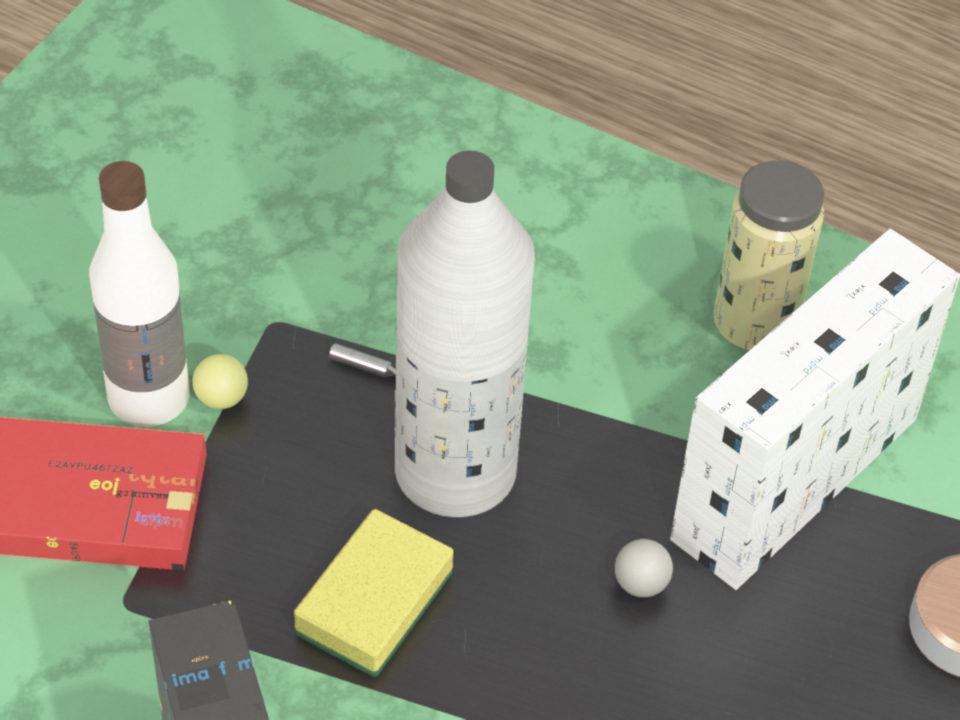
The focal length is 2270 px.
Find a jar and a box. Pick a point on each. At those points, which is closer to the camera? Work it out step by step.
Jar: pixel (768, 250), depth ≈ 162.3 cm
Box: pixel (810, 407), depth ≈ 147.4 cm
Comparison: 147.4 < 162.3
Closer: box
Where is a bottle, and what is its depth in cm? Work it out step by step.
Pixel: (137, 305)
Edge pixels: (93, 298), (178, 288)
Size in pixels = √((178 - 93)² + (298 - 288)²) = 86 px
Actual size ≈ 5.8 cm
Depth = focal length × actual size / size in pixels = 2270 × 5.8 / 86 = 153.1 cm
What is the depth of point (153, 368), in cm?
160.1
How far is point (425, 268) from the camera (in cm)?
143.0
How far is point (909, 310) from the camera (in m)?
1.530
